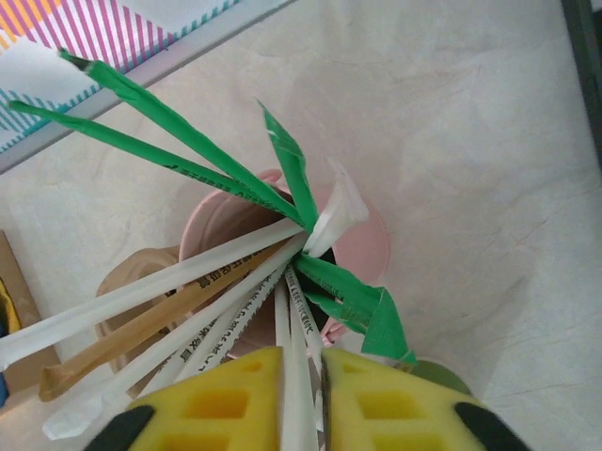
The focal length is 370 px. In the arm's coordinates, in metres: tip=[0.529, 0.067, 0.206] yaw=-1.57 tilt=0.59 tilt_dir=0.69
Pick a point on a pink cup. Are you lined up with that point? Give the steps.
Pink cup: pixel (362, 234)
Where the gripper would land: (405, 271)
Gap right in the image ≈ -0.029 m
Gap up in the image ≈ 0.026 m
Image right, in the arm's axes = (cos(yaw), sin(yaw)) = (cos(-1.57), sin(-1.57)) = (0.001, -1.000)
Image up, in the arm's axes = (-sin(yaw), cos(yaw)) = (1.000, 0.001)
Move = gap right · image right + gap up · image up = -0.029 · (0.001, -1.000) + 0.026 · (1.000, 0.001) = (0.026, 0.029) m
Goal = tip + move = (0.529, 0.067) + (0.026, 0.029) = (0.555, 0.096) m
Length of the move = √(0.026² + 0.029²) = 0.039 m
Lined up (within 0.02 m)? 0.039 ≥ 0.02, so no
